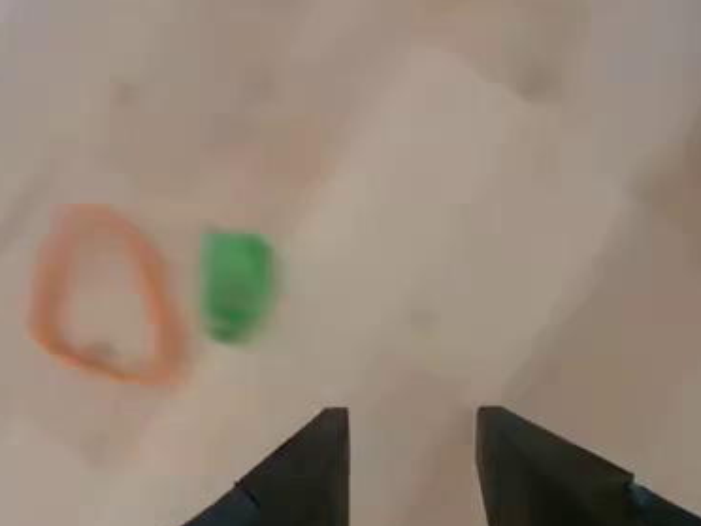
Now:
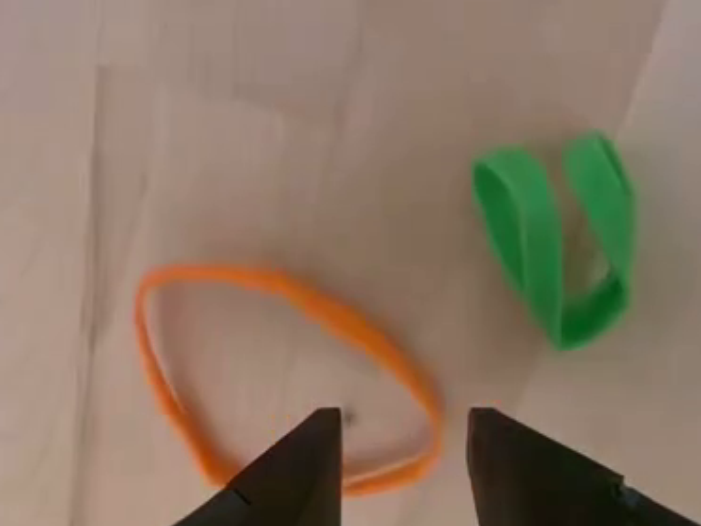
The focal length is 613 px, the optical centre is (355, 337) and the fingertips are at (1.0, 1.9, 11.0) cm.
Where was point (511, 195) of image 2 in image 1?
[212, 253]
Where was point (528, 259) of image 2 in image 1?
[214, 291]
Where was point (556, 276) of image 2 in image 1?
[227, 302]
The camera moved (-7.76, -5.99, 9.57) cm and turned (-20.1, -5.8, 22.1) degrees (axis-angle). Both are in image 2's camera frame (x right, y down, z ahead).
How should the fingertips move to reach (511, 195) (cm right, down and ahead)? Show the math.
Match in image 1: (212, 253)
Lens distortion: small
Corrected for the turn = (212, 253) rotated by (20.1, 5.8, -22.1) degrees = (198, 79)
Parallax in x = 198 − 511 = -313 px
Pixels from centre = 198 − 355 = -157 px
Depth = (focal length × move right − pixels from centre × move ahead) / parallax = (613 × (-7.76) − (-157) × 9.57) / (-313) = (-4756.88 − (-1502.49)) / (-313) = -3254.39 / (-313) = 10.4 cm
Right of the camera = (x − centre x) × depth / focal length = (511 − 355) × 10.4 / 613 = 2.6 cm
Down from the camera = (y − centre y) × depth / focal length = (195 − 337) × 10.4 / 613 = -2.4 cm
Offset = (right, down, depth) − fingertips = (2.6, -2.4, 10.4) − (1.0, 1.9, 11.0) = (1.6, -4.3, -0.6) cm
Between the fingers? no
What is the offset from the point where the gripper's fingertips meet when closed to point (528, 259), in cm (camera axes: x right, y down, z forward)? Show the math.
Match in image 1: (214, 291)
Lens distortion: small
Corrected for the turn = (214, 291) rotated by (20.1, 5.8, -22.1) degrees = (219, 119)
Parallax in x = 219 − 528 = -309 px
Pixels from centre = 219 − 355 = -136 px
Depth = (focal length × move right − pixels from centre × move ahead) / parallax = (613 × (-7.76) − (-136) × 9.57) / (-309) = (-4756.88 − (-1301.52)) / (-309) = -3455.36 / (-309) = 11.2 cm
Right of the camera = (x − centre x) × depth / focal length = (528 − 355) × 11.2 / 613 = 3.2 cm
Down from the camera = (y − centre y) × depth / focal length = (259 − 337) × 11.2 / 613 = -1.4 cm
Offset = (right, down, depth) − fingertips = (3.2, -1.4, 11.2) − (1.0, 1.9, 11.0) = (2.2, -3.3, 0.2) cm
Between the fingers? no
